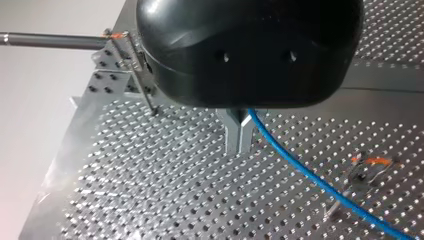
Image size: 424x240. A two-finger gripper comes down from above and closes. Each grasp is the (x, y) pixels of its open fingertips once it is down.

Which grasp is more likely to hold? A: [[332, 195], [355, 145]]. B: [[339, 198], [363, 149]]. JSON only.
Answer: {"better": "B", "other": "slips"}

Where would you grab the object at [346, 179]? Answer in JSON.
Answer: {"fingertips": [[340, 168], [362, 175]]}

